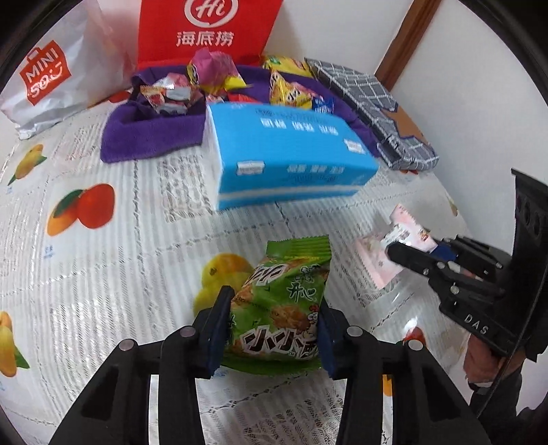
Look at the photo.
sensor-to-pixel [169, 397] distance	0.038 m.
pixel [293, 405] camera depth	0.103 m.
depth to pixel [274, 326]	0.088 m.
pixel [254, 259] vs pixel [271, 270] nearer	Pixel [271, 270].
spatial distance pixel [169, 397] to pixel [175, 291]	0.096 m.
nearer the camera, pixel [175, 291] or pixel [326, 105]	Pixel [175, 291].
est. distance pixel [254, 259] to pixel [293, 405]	0.114 m.
